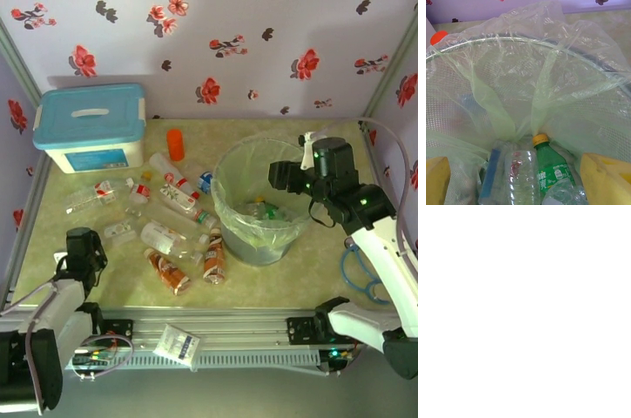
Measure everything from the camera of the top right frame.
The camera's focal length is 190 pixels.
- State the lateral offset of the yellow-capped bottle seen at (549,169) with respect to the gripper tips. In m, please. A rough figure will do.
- Right: 0.06m.
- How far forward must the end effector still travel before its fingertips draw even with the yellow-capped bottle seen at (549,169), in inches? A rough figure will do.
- 6in.
